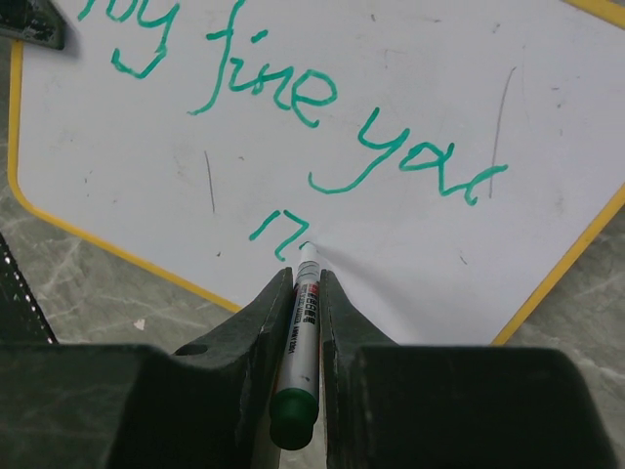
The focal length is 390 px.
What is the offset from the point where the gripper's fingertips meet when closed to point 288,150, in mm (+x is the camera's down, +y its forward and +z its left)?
(-59, 41, 10)

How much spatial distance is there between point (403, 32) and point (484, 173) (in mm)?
72

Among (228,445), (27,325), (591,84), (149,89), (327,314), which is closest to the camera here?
(228,445)

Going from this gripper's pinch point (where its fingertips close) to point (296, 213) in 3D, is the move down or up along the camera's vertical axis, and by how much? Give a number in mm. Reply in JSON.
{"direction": "up", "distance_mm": 28}

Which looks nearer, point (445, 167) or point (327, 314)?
point (327, 314)

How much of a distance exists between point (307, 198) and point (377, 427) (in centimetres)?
17.1

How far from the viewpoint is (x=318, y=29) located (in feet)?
0.547

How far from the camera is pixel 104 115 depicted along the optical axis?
202 millimetres

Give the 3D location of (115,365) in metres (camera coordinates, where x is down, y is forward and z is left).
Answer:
(0.012, 0.034, 0.018)

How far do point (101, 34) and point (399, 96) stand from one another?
14.8 centimetres

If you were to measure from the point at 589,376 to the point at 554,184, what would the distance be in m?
0.122

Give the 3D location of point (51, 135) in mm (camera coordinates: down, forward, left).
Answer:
(-54, 212, 151)

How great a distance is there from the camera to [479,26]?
0.506ft

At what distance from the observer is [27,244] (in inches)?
12.47

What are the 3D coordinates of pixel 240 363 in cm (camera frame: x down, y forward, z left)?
(2.2, 6.3, 1.3)

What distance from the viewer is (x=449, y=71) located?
163 mm

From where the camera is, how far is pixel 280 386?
0.284 ft

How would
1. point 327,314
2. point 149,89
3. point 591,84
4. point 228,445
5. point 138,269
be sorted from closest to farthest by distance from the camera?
1. point 228,445
2. point 327,314
3. point 591,84
4. point 149,89
5. point 138,269

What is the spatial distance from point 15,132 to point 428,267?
242 millimetres

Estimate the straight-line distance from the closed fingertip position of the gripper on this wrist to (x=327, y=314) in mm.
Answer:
50

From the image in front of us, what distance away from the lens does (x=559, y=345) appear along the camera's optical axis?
0.722 feet

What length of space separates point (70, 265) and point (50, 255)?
0.023 metres

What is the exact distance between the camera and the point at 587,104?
157 millimetres

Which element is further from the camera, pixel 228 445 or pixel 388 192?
pixel 388 192

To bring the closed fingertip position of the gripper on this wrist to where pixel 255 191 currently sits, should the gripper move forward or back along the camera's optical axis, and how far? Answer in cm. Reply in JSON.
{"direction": "forward", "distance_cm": 5.3}

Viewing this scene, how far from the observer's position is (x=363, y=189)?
19.0 centimetres

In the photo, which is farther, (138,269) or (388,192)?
(138,269)
